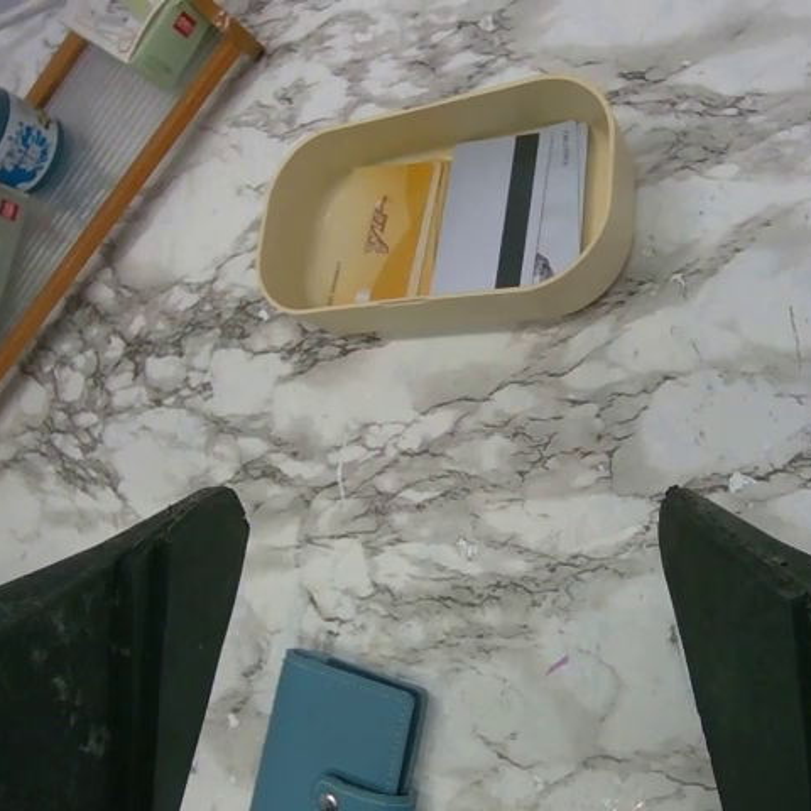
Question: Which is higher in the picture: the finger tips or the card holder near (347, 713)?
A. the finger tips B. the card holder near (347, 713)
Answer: A

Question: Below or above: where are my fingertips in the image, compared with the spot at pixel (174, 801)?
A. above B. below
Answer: A

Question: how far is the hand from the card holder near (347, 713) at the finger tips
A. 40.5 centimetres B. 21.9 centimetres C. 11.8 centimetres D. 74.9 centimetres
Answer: B

